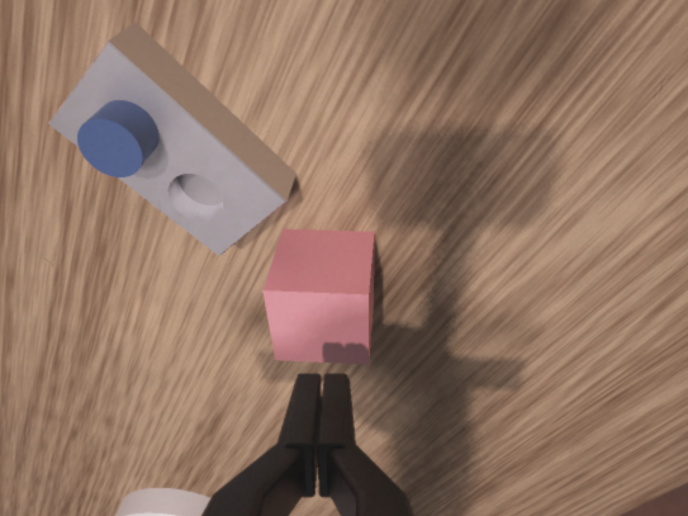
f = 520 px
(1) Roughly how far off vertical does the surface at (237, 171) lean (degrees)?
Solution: about 90°
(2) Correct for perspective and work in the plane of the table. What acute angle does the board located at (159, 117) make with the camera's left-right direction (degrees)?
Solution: about 47°
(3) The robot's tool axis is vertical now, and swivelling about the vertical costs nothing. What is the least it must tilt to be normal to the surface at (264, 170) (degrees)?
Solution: about 89°
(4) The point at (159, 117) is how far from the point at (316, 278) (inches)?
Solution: about 3 in
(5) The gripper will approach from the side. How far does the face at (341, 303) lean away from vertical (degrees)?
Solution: about 90°
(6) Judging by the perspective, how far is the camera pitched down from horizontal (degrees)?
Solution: about 51°
